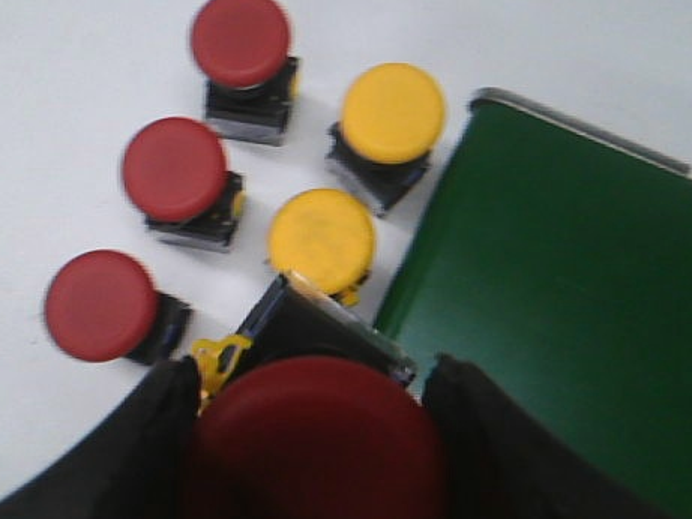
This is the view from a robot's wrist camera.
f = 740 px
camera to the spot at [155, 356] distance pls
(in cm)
29.0 centimetres
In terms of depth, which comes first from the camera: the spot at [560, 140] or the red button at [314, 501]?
The red button at [314, 501]
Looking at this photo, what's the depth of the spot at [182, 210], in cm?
25.7 centimetres
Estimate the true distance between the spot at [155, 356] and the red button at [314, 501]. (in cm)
20.3 centimetres
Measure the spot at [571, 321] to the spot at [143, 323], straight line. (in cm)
14.7 centimetres
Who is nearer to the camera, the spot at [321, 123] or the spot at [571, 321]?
The spot at [571, 321]
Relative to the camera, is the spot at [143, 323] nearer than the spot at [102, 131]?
Yes
